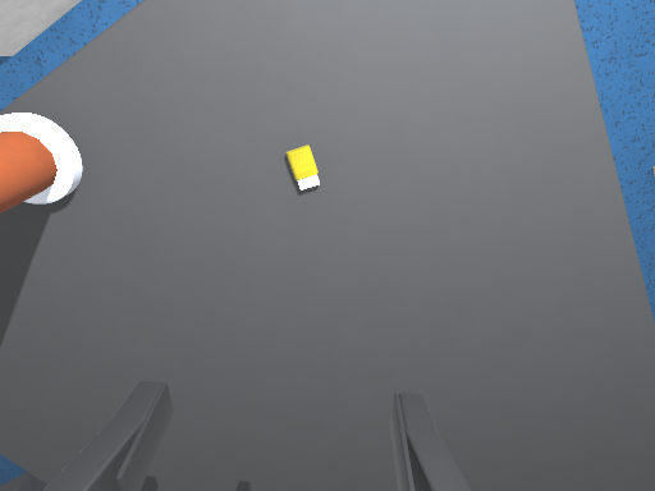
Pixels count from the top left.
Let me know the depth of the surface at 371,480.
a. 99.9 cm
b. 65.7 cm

b

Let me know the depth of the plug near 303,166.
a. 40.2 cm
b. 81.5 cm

a

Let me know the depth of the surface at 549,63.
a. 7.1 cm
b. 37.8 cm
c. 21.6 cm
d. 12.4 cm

b

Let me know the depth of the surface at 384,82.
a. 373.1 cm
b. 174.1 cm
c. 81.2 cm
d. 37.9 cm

d

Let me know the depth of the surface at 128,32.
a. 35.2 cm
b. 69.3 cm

a

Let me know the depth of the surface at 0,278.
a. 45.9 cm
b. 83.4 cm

a

